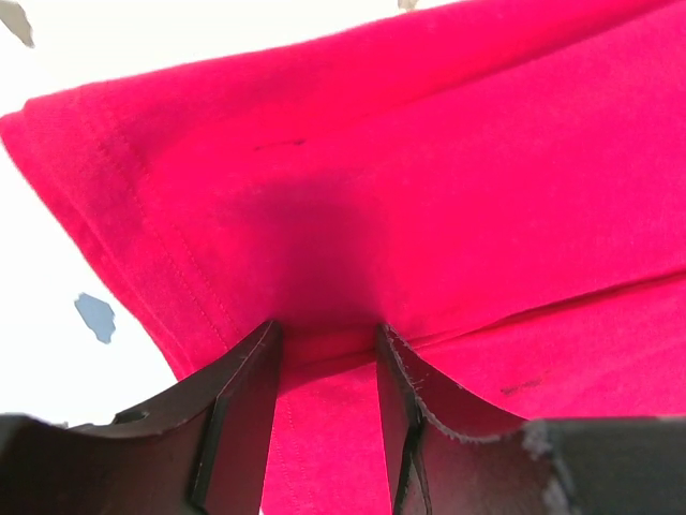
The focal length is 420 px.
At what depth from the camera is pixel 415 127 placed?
12.1 centimetres

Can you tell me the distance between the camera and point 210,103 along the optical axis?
0.114 m

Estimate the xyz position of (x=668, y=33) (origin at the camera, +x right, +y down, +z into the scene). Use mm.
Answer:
(87, -62, 113)

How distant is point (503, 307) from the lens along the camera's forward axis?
14.8cm

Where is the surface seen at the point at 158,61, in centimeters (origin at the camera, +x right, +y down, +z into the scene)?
(-5.2, -5.4, 11.2)

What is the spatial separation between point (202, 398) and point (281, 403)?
0.086 m

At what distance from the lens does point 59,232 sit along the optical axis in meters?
0.133

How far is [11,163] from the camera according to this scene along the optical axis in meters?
0.123

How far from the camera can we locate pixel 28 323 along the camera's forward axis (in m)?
0.147

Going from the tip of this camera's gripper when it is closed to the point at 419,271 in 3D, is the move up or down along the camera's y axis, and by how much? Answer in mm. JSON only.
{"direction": "up", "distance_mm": 21}

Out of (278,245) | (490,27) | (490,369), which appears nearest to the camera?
(490,27)

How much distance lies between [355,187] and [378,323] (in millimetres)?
46

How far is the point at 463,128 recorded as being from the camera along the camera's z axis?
121 mm

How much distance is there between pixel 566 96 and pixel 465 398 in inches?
3.61

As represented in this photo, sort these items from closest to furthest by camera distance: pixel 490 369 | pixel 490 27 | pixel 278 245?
pixel 490 27 → pixel 278 245 → pixel 490 369

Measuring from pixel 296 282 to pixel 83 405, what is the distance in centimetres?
10.5

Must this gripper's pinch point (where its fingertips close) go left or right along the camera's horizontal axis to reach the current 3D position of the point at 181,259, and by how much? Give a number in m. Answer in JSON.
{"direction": "left", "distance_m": 0.046}

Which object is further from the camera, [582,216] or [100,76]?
[582,216]

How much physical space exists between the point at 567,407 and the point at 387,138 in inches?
5.29

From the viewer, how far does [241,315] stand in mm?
144

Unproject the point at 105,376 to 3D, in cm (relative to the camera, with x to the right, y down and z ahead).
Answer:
(-9.4, 4.4, 15.9)

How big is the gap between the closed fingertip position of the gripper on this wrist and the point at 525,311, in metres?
0.072

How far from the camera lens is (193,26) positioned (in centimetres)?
10.9

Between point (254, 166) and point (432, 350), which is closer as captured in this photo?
point (254, 166)

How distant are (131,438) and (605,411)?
0.624 ft

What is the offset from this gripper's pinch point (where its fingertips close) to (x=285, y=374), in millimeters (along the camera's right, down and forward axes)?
(-16, 18, 8)

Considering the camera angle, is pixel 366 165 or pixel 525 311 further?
pixel 525 311
